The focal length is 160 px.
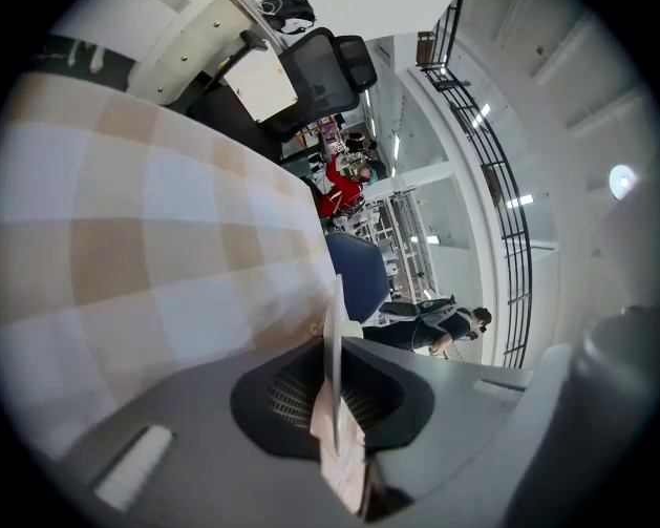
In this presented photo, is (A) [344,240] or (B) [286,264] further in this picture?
(A) [344,240]

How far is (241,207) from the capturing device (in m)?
0.10

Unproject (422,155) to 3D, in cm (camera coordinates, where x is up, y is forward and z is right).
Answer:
(235.4, 275.5, 201.1)

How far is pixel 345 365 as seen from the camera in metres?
0.09

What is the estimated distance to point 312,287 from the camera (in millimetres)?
162

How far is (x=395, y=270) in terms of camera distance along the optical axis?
9.182 feet

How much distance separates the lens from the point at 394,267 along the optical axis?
2.79m

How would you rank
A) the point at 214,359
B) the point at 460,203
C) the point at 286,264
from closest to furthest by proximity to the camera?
the point at 214,359, the point at 286,264, the point at 460,203

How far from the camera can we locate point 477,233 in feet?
6.38

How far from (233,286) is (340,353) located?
75 millimetres

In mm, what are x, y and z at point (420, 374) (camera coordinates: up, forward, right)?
(-47, 54, 38)

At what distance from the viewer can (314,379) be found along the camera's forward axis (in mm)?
92

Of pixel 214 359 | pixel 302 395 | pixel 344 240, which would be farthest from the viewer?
pixel 344 240

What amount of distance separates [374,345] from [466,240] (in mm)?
3310

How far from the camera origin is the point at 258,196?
0.380 ft

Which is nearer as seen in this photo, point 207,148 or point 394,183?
point 207,148

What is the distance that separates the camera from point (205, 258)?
67 millimetres

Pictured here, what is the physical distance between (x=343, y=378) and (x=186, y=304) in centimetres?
9.6

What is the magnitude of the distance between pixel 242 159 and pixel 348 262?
60.4 centimetres

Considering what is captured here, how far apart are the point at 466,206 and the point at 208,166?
3.03m

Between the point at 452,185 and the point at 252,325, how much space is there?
3262mm

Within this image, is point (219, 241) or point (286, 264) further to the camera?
point (286, 264)

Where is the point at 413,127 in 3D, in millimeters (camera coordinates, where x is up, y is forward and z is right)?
(2895, 2486, 1779)
